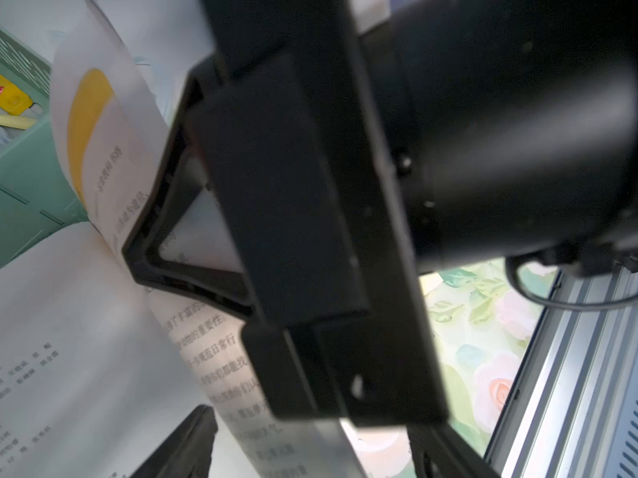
**Question:** How big is the depth gap between pixel (558, 351) and pixel (157, 284), in mm? Reply in plain English.
**Answer:** 180 mm, approximately.

**Question:** Tell me which of pixel (472, 337) and pixel (91, 153) sits nearer to the lens. Reply in plain English.
**Answer:** Going with pixel (91, 153).

**Question:** Between pixel (607, 373) and pixel (0, 171), what's closest to the camera? Reply in plain English.
**Answer:** I'd say pixel (0, 171).

**Question:** So how far away from us is pixel (116, 409) in this picture, in mm? Reply in plain English.
**Answer:** 202 mm.

